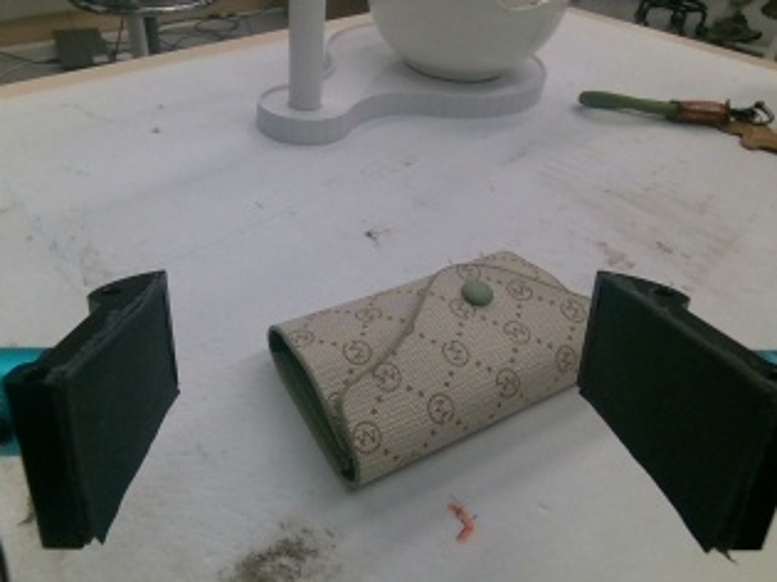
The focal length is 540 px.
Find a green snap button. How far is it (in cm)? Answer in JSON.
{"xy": [477, 292], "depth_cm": 17.8}
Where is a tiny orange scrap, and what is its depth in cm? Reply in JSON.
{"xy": [455, 506], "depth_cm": 15.7}
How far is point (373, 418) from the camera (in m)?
0.147
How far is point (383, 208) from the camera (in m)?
0.274
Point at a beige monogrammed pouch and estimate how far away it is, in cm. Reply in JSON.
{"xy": [413, 363], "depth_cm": 15.7}
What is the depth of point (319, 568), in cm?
14.2
